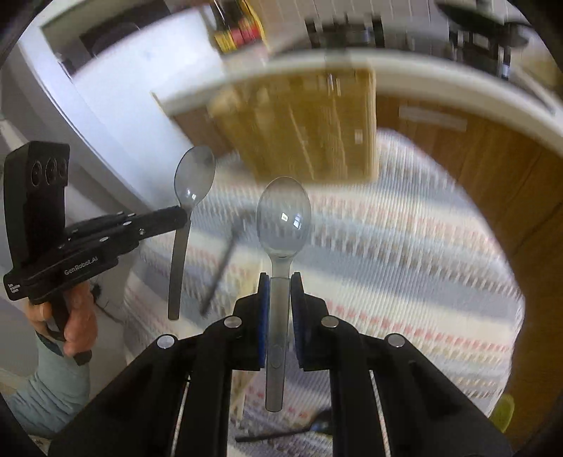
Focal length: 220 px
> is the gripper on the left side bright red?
no, it's black
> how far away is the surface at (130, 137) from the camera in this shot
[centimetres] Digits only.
44.9
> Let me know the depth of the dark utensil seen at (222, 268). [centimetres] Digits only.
28.2
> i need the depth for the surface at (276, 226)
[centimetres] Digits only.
12.1
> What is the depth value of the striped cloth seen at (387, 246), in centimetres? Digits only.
22.2
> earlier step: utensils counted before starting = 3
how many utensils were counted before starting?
3 utensils were counted before starting.
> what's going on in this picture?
black grippers are near spoon-like utensils above a striped patterned cloth in a kitchen, with a hand holding the gripper on the left.
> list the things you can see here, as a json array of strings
["black grippers", "spoon-shaped utensils", "striped patterned cloth", "yellowish-brown box-like container", "hand", "pans", "countertop", "wooden cabinets"]
